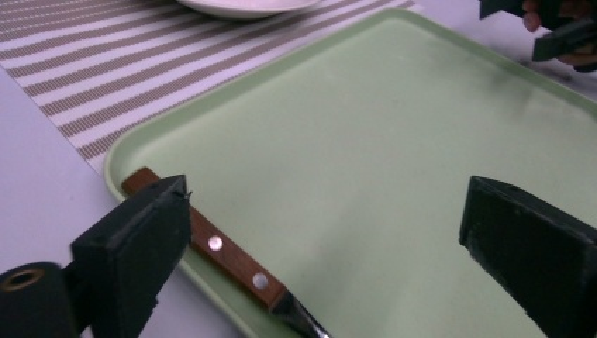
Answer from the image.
Q1. Give me the range from the camera to the point at (131,61).
(A) 23.5cm
(B) 50.9cm
(C) 10.9cm
(D) 5.0cm
A1. (A) 23.5cm

Q2. Give me the range from the camera to the point at (211,259).
(A) 14.3cm
(B) 29.6cm
(C) 61.5cm
A2. (A) 14.3cm

Q3. Give me the range from the camera to the point at (327,224).
(A) 8.5cm
(B) 36.3cm
(C) 4.1cm
(D) 17.5cm
A3. (D) 17.5cm

Q4. Give me the range from the camera to the point at (310,272).
(A) 15.5cm
(B) 27.0cm
A4. (A) 15.5cm

Q5. Give me the range from the camera to the handle near (225,252).
(A) 36.9cm
(B) 8.8cm
(C) 14.2cm
(D) 22.9cm
A5. (C) 14.2cm

Q6. Give me the range from the camera to the point at (225,23).
(A) 49.5cm
(B) 29.5cm
(C) 82.9cm
(D) 17.6cm
A6. (B) 29.5cm

Q7. How much distance separates the camera from the point at (593,172)?
(A) 15.4cm
(B) 41.6cm
(C) 68.4cm
(D) 25.4cm
A7. (D) 25.4cm

Q8. What's the camera depth reading for the point at (323,40)?
(A) 28.3cm
(B) 60.6cm
A8. (A) 28.3cm

